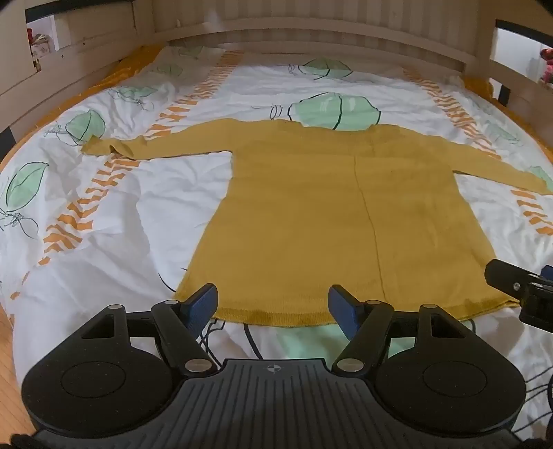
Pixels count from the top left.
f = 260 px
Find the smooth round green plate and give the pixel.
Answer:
I'd need a view that shows the smooth round green plate, and this one doesn't.
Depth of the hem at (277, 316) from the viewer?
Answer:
8.8in.
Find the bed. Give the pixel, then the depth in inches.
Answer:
(145, 221), 12.5in
